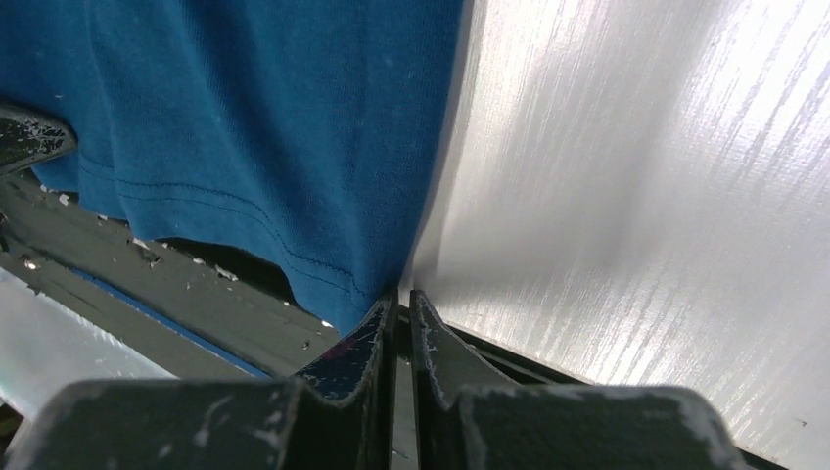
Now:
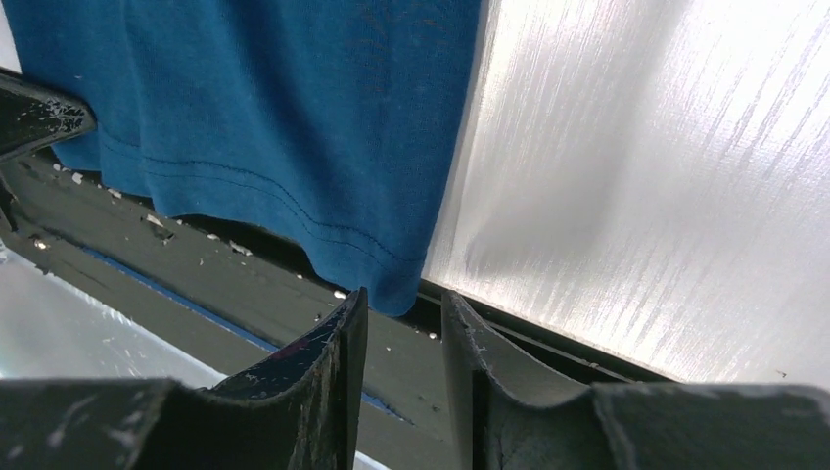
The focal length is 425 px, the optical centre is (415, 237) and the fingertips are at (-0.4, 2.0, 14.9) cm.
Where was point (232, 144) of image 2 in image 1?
[209, 165]
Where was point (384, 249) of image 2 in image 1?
[355, 286]
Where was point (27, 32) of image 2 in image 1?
[5, 51]
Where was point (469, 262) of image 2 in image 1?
[458, 294]
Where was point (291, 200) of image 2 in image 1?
[269, 224]
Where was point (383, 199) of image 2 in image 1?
[355, 232]
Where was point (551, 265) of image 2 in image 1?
[546, 299]
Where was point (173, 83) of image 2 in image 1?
[144, 104]
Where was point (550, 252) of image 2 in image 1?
[545, 285]
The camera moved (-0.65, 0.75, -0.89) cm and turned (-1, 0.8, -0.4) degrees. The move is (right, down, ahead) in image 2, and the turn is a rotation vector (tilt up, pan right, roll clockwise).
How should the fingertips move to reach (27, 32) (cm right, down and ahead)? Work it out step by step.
Match in image 1: (5, 51)
Lens distortion: small
Corrected for the turn = (5, 51) rotated by (1, -0.8, 0.4) degrees = (-9, 36)
Shift in x = -9 − 27 = -36 px
Pixels from centre = -9 − 415 = -424 px
Depth = (focal length × move right − pixels from centre × move ahead) / shift = (425 × (-0.65) − (-424) × (-0.89)) / (-36) = (-276.25 − 377.36) / (-36) = -653.61 / (-36) = 18.2 cm
Right of the camera ≈ -16.8 cm
Down from the camera ≈ -8.8 cm
Offset = (right, down, depth) − fingertips = (-16.8, -8.8, 18.2) − (-0.4, 2.0, 14.9) = (-16.4, -10.8, 3.3) cm
Between the fingers? no
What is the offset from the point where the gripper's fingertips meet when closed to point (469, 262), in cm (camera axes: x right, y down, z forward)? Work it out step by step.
Match in image 1: (458, 294)
Lens distortion: small
Corrected for the turn = (458, 294) rotated by (1, -0.8, 0.4) degrees = (452, 287)
Shift in y = 287 − 262 = 25 px
Pixels from centre = 287 − 237 = 50 px
Depth = (focal length × move down − pixels from centre × move ahead) / shift = (425 × 0.75 − 50 × (-0.89)) / 25 = (318.75 − (-44.5)) / 25 = 363.25 / 25 = 14.5 cm
Right of the camera = (x − centre x) × depth / focal length = (469 − 415) × 14.5 / 425 = 1.8 cm
Down from the camera = (y − centre y) × depth / focal length = (262 − 237) × 14.5 / 425 = 0.9 cm
Offset = (right, down, depth) − fingertips = (1.8, 0.9, 14.5) − (-0.4, 2.0, 14.9) = (2.2, -1.1, -0.4) cm
Between the fingers? maybe
